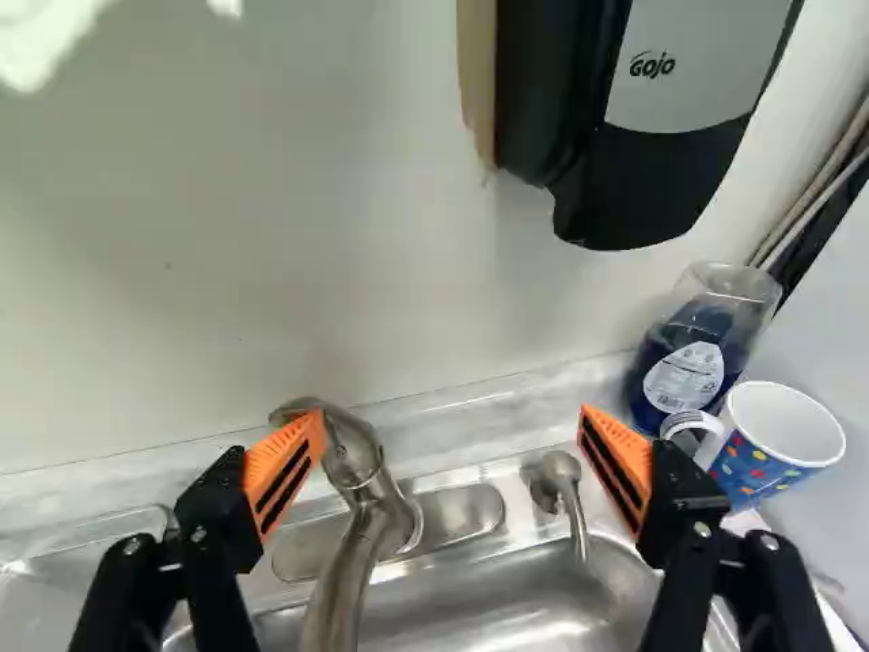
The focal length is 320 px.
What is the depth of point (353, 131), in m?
0.201
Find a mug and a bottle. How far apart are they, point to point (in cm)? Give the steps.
Mug: at (770, 438), depth ≈ 27.3 cm
Bottle: at (693, 353), depth ≈ 30.6 cm
Gap across the image ≈ 8.5 cm
Depth gap = 30.6 - 27.3 = 3.3 cm
Total distance = √(gap across the image² + depth gap²) = √(8.5² + 3.3²) = 9.1 cm
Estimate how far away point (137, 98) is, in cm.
16.9
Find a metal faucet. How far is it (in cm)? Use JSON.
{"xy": [384, 519], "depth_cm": 27.1}
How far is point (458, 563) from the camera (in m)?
0.345
